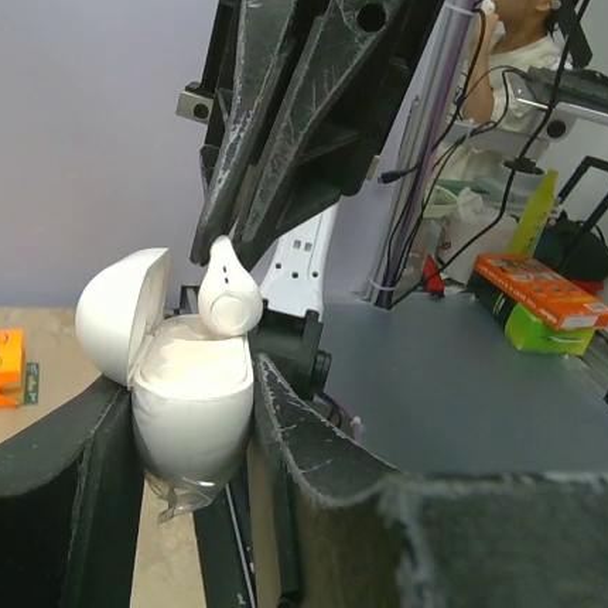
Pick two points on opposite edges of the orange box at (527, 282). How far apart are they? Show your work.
Actual span ≈ 18.5 cm
Edges: (485, 255), (596, 327)
Span in pixels = √((596 - 485)² + (327 - 255)²) = 132 px
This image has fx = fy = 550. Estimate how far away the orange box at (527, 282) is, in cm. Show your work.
Distance = focal length · actual span / span in pixels = 550 · 18.5 / 132 = 77.1 cm
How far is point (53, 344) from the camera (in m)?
0.665
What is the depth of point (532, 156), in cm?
76.4
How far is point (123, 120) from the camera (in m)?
0.679
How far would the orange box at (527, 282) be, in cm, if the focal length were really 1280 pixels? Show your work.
Distance = focal length · actual span / span in pixels = 1280 · 18.5 / 132 = 179.4 cm
